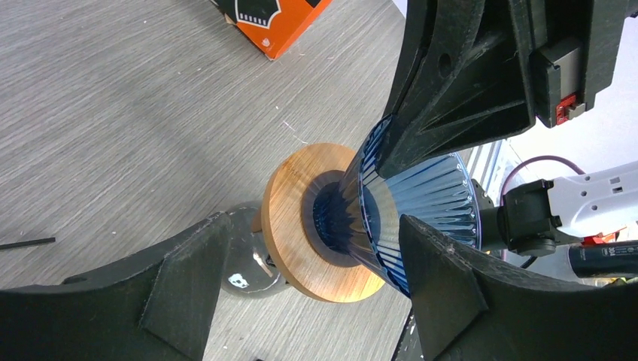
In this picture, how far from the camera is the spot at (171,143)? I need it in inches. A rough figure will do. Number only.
12
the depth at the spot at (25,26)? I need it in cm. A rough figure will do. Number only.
26
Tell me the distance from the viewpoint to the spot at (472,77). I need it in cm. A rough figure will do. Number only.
14
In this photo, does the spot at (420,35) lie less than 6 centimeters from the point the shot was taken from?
no
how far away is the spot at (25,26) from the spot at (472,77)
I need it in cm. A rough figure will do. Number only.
33
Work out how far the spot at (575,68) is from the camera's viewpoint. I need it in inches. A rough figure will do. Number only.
5
